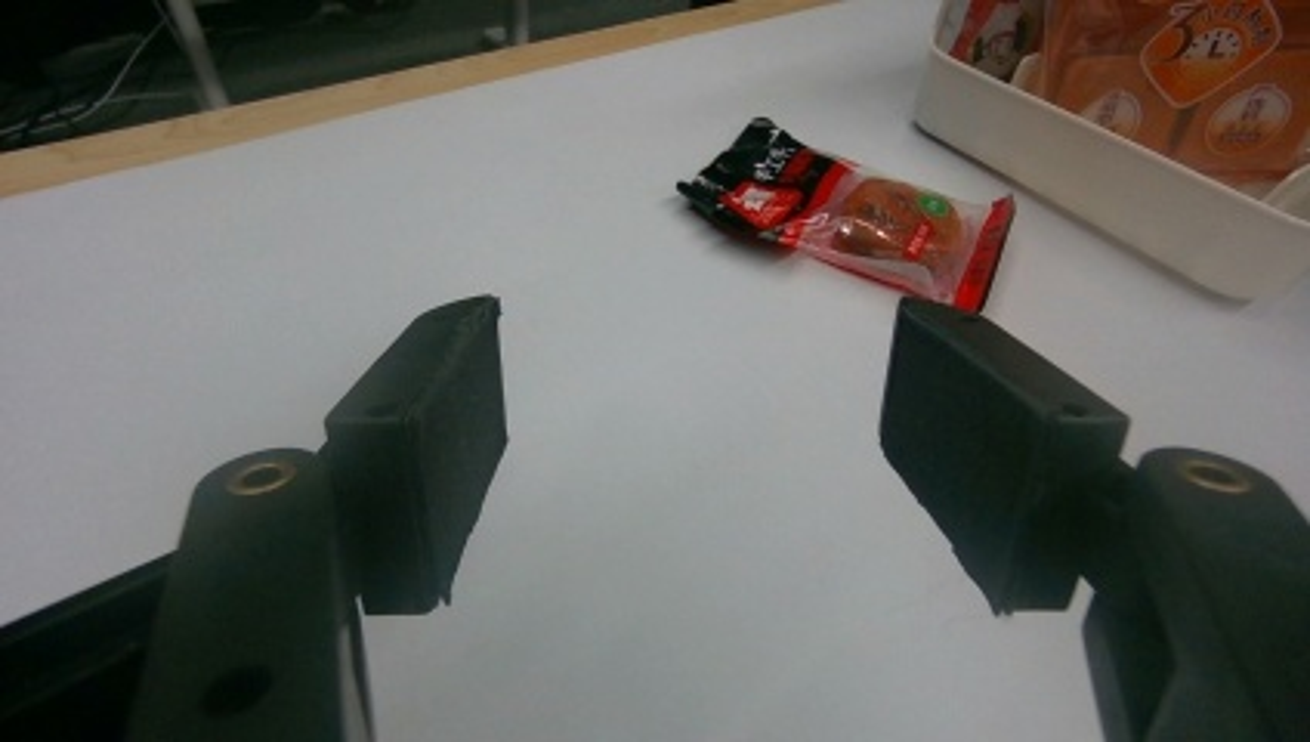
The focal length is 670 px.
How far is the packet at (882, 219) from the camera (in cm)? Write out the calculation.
Real size: about 14.8 cm
Edge pixels: (713, 165), (998, 257)
Size in pixels = sqrt((998 - 713)^2 + (257 - 165)^2) = 299 px
Depth = focal length * real size / size in pixels = 670 * 14.8 / 299 = 33.2 cm
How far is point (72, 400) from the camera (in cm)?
22.7
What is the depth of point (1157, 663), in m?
0.061
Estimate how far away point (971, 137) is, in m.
0.391
